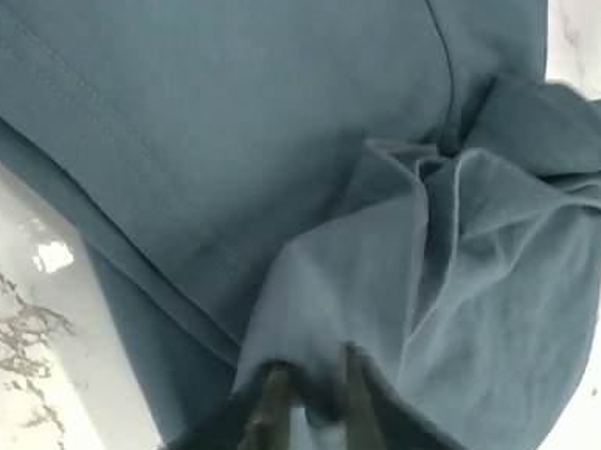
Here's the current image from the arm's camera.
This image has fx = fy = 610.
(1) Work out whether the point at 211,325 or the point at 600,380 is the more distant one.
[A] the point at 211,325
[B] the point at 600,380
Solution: [B]
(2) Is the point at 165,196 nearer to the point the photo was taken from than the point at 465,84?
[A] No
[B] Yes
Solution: [B]
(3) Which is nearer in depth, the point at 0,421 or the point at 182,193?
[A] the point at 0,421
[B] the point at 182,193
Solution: [A]
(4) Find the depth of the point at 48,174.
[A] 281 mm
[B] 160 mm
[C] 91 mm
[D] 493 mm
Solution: [B]
